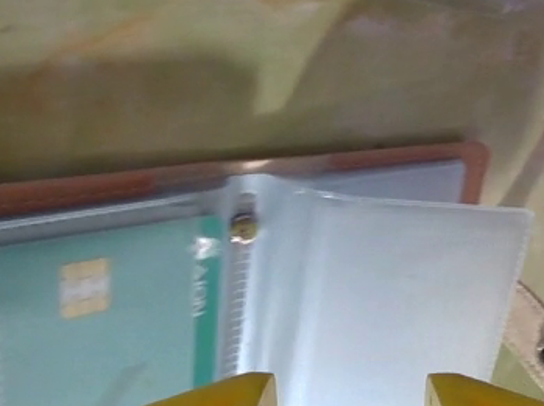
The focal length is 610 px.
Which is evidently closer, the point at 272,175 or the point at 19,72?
the point at 19,72

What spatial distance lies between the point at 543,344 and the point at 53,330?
0.434 ft

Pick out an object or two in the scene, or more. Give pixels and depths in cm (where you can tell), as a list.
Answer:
- clear empty sleeve page (382, 332)
- teal credit card (33, 332): 11.2 cm

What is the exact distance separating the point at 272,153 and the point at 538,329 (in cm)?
9.9

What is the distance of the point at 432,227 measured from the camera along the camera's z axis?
13.4 centimetres

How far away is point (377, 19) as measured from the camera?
0.457 feet

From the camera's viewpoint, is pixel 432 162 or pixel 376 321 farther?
pixel 432 162

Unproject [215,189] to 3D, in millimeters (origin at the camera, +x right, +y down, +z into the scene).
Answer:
(-11, -3, 127)

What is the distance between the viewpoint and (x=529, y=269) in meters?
0.222

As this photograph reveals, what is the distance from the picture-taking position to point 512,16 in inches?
6.49

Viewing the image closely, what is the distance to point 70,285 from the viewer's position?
4.42 inches

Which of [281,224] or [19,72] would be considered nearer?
[19,72]

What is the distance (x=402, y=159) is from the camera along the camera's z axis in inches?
6.36

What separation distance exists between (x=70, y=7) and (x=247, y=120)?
4.1 centimetres

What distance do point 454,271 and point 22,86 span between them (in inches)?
3.80

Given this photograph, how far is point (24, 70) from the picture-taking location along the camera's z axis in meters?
0.104

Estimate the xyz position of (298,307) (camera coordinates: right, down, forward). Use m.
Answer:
(0.006, 0.024, 0.141)

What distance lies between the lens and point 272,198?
13.3cm
